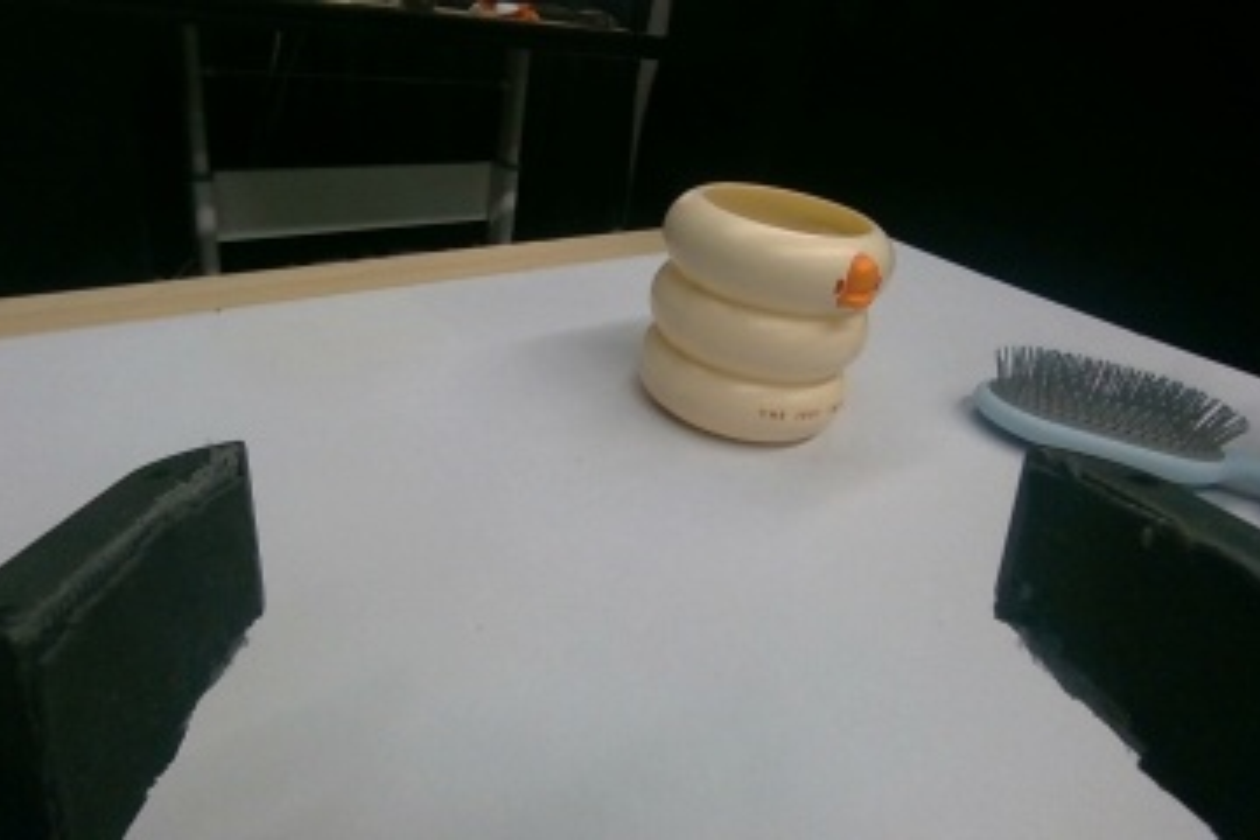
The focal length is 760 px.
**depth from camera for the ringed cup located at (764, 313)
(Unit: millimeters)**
320

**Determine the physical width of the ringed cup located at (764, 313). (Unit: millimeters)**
96

